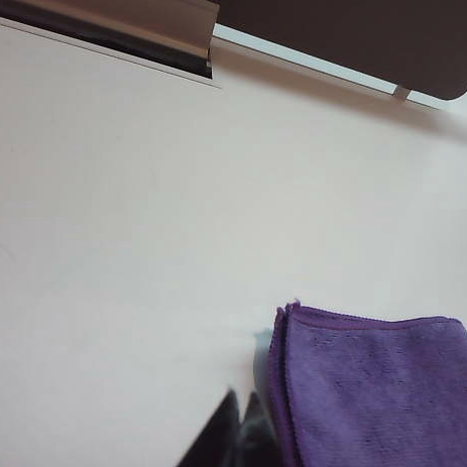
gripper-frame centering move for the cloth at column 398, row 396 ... 7.5 centimetres to the right, 14.3 centimetres down.
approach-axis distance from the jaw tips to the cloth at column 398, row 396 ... 12.7 centimetres.
